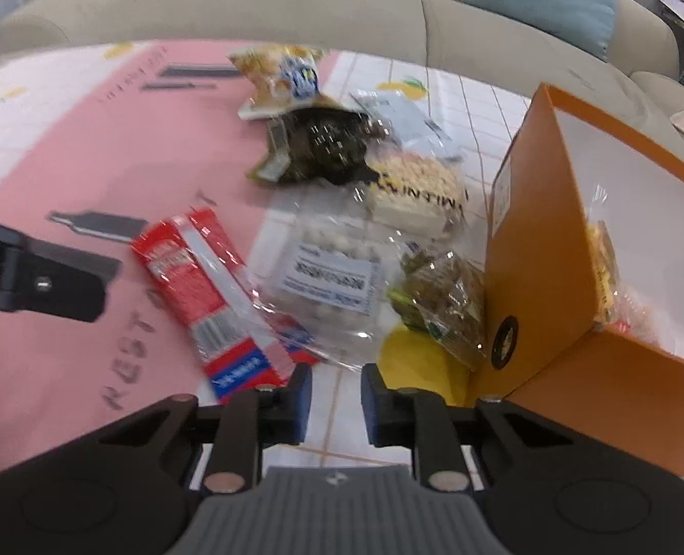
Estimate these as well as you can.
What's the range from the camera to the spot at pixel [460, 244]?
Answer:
27.7 cm.
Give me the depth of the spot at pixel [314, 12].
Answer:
57.1 cm.
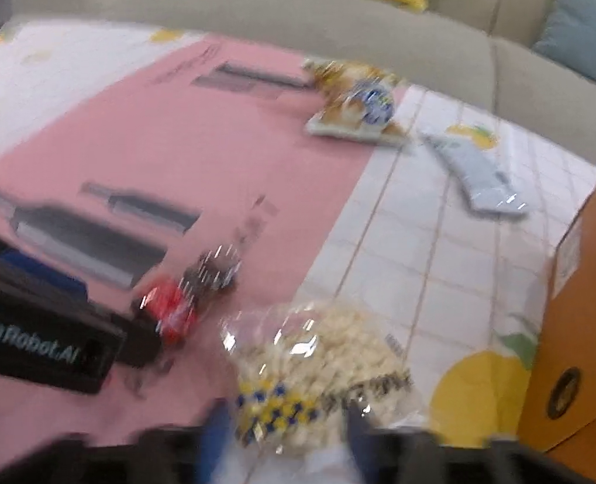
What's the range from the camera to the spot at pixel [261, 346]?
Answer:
20.3 cm.
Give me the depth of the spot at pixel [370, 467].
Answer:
8.9 cm.
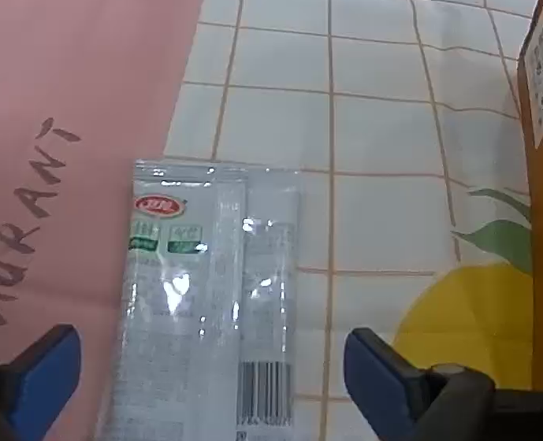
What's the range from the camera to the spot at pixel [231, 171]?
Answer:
24.4 cm.
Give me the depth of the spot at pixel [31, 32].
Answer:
29.4 cm.
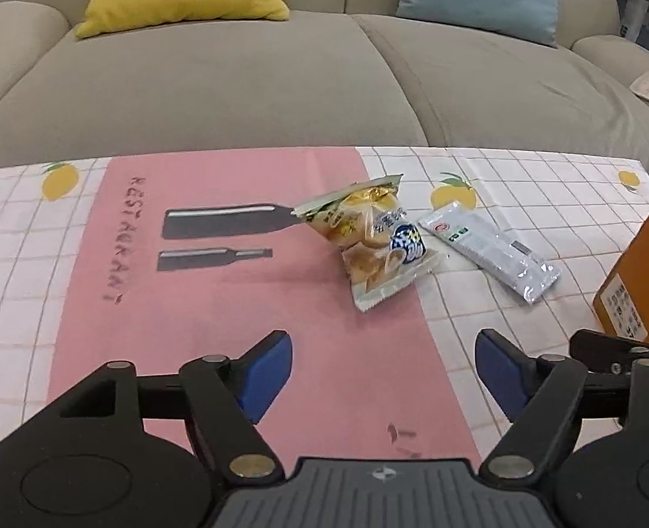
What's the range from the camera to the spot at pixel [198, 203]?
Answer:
42.4 cm.
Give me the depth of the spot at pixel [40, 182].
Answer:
42.5 cm.
